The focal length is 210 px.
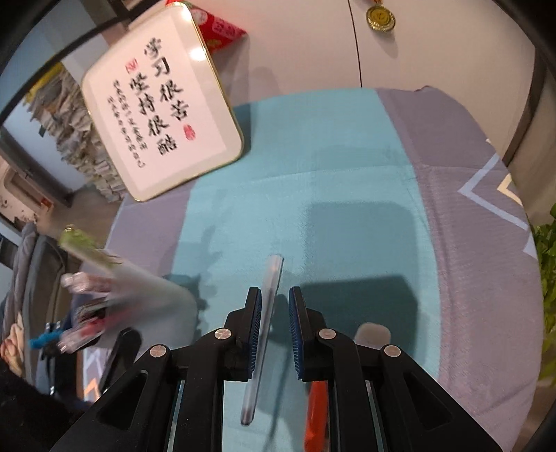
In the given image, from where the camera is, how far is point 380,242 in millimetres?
161

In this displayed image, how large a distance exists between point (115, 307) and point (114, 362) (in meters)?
0.035

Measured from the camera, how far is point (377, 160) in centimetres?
19.4

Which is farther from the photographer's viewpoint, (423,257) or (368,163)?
(368,163)

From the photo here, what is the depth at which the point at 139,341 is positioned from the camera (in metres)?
0.106

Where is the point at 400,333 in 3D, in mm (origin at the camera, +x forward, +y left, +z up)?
(126, -91, -70)

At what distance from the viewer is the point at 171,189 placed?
0.267 metres

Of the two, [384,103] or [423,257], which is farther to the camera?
[384,103]

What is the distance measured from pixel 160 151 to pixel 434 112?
0.384 meters

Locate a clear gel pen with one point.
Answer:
[264, 334]

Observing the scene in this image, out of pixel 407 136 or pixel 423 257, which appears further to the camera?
pixel 407 136

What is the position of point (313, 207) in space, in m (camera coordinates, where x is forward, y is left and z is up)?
(0.191, -0.034, 0.027)

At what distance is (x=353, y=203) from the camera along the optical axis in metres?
0.182

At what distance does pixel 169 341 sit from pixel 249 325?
0.107 meters

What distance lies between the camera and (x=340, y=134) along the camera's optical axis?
0.223 metres

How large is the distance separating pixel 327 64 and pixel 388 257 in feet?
1.500

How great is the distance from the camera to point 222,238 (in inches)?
8.09

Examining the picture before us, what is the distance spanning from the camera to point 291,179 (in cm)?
21.3
